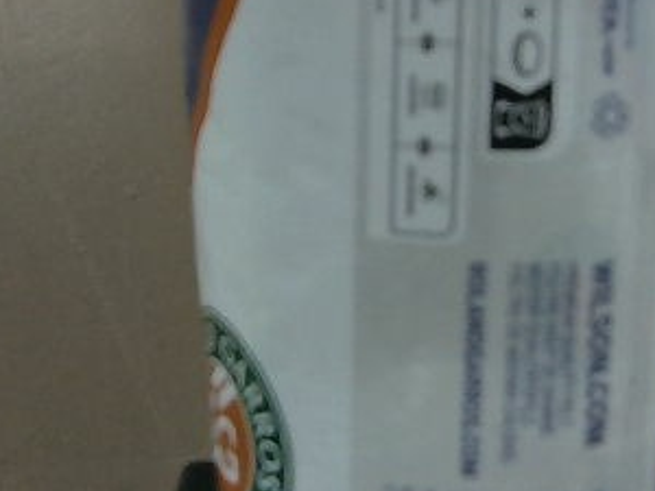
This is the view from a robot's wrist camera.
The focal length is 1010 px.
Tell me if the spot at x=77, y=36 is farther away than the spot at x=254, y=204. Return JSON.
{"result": true}
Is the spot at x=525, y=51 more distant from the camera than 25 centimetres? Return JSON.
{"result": false}
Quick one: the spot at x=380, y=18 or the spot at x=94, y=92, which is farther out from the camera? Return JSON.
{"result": "spot at x=94, y=92"}
